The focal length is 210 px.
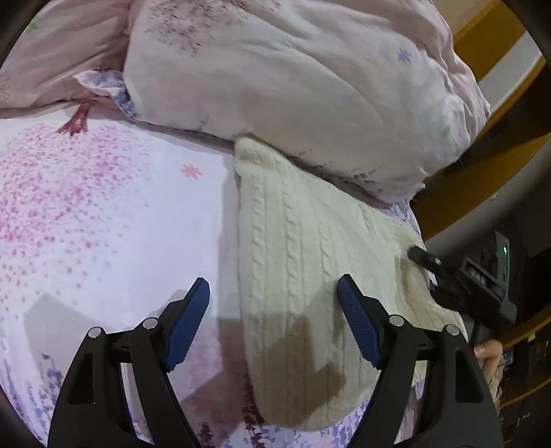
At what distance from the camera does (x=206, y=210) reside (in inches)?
6.53

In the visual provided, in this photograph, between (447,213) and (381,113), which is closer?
(381,113)

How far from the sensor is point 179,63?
0.415 ft

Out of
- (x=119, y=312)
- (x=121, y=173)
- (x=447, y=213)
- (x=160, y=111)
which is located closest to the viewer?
(x=119, y=312)

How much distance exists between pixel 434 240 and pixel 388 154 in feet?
5.29

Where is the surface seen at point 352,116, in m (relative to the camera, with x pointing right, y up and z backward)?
(0.078, 0.107, -0.182)

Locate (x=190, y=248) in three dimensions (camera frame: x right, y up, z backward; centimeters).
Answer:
(-5.9, -1.7, -14.2)

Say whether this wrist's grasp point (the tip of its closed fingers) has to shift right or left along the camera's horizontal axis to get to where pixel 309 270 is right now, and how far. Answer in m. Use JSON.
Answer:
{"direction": "right", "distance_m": 0.021}

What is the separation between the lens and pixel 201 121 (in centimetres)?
18.1

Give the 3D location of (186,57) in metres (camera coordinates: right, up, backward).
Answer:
(-0.073, 0.137, -0.123)

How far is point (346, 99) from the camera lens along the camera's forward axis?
0.17 metres

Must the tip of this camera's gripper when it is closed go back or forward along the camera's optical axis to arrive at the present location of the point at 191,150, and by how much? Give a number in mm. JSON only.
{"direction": "forward", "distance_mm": 57}

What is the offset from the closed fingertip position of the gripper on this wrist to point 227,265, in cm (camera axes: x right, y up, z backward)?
(-3.4, 0.4, -2.1)

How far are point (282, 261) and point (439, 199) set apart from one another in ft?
5.55

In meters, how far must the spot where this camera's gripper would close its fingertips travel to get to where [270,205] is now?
0.05

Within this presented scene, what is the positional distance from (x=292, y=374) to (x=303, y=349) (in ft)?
0.06

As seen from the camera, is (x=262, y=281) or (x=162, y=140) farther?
(x=162, y=140)

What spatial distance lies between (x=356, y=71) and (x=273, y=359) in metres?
0.23

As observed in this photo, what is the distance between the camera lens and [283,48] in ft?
0.42

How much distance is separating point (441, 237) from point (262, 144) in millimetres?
1764

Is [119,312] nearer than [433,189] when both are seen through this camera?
Yes

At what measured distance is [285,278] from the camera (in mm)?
120

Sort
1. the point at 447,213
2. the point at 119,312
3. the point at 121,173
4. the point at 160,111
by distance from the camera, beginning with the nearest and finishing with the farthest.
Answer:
the point at 119,312 < the point at 121,173 < the point at 160,111 < the point at 447,213

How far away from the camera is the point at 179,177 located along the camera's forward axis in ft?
0.54

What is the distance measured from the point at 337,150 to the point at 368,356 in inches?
8.31

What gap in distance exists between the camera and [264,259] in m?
0.12

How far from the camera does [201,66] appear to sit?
0.13 m
